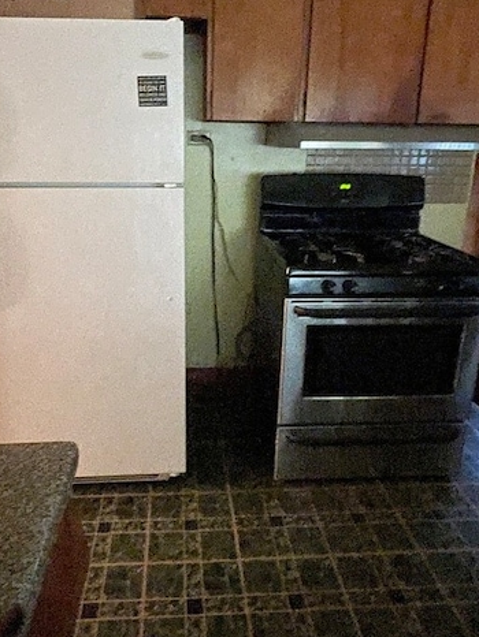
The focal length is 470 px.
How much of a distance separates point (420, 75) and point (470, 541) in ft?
6.01

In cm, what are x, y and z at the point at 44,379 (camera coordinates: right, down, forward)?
(-72, 21, 172)

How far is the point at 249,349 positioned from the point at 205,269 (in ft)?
1.68

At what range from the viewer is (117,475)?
76.2 inches

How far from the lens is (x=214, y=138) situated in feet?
7.34

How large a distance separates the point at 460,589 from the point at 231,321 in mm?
1465

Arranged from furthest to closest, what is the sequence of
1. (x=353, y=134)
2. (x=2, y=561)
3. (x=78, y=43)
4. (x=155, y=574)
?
(x=353, y=134)
(x=155, y=574)
(x=78, y=43)
(x=2, y=561)

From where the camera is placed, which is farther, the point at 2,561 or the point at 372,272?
the point at 372,272

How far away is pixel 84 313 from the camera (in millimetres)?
1658

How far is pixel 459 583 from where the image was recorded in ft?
5.68

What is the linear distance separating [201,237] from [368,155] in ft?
3.15

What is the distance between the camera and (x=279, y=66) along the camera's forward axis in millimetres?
1870

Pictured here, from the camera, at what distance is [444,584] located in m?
1.72

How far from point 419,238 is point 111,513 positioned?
6.03ft

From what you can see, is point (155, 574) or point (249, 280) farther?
point (249, 280)

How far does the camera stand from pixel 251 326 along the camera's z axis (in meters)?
2.62

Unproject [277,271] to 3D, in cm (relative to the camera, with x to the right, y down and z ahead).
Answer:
(15, -21, 193)

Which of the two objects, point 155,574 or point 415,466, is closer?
point 155,574

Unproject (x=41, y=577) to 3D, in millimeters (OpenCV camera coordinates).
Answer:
(-248, 315, 612)

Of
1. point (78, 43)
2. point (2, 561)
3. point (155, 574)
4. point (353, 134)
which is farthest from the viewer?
point (353, 134)

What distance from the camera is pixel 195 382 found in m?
2.70

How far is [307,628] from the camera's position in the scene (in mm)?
1546

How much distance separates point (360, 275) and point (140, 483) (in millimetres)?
1232
